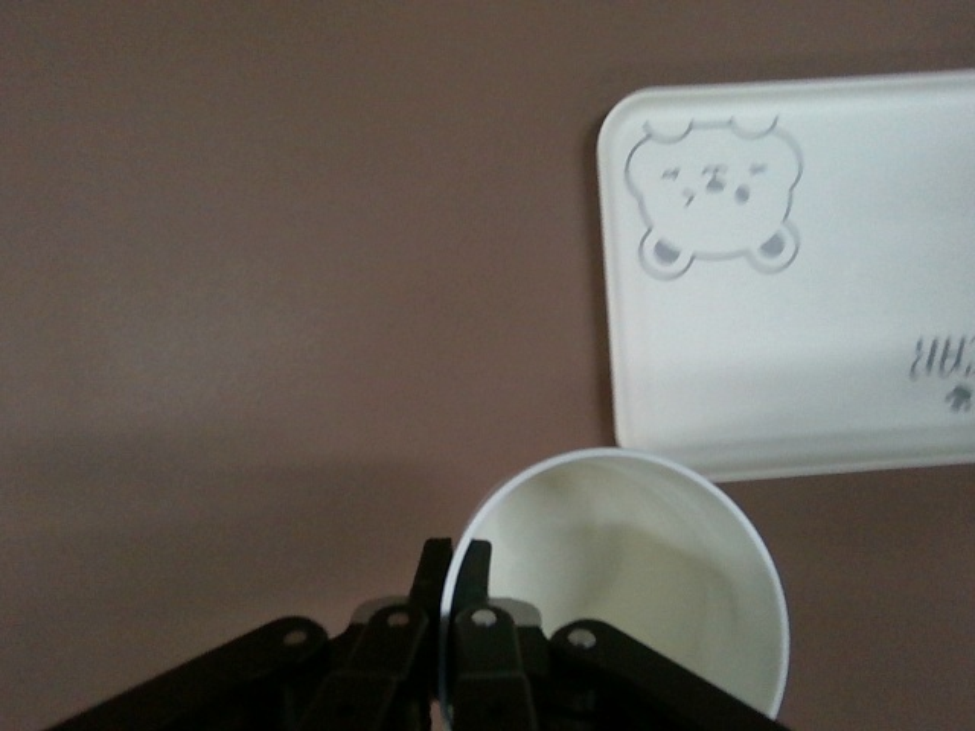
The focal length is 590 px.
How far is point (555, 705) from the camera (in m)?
0.11
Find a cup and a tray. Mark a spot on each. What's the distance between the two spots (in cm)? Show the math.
Cup: at (617, 536), depth ≈ 19.3 cm
Tray: at (789, 220), depth ≈ 34.0 cm
Gap in the image plane ≈ 19.4 cm
Depth gap = 34.0 − 19.3 = 14.7 cm
Straight-line distance = √(gap in the image plane² + depth gap²) = √(19.4² + 14.7²) = 24.3 cm
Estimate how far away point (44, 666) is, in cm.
33.4
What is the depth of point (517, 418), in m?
0.34
